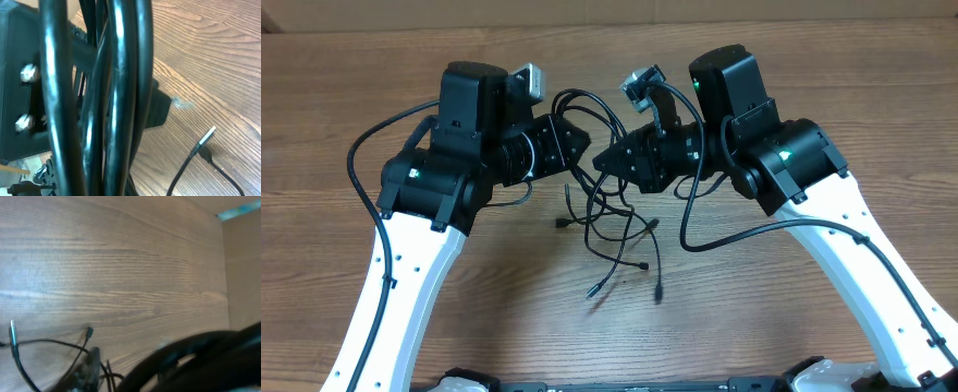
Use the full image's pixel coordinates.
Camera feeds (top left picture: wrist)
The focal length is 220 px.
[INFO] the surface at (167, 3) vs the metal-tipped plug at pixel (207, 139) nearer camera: metal-tipped plug at pixel (207, 139)
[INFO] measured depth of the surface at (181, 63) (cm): 48.5
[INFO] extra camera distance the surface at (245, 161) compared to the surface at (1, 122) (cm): 27.8
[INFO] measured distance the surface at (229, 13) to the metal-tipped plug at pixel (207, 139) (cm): 25.7
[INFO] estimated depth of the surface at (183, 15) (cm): 53.2
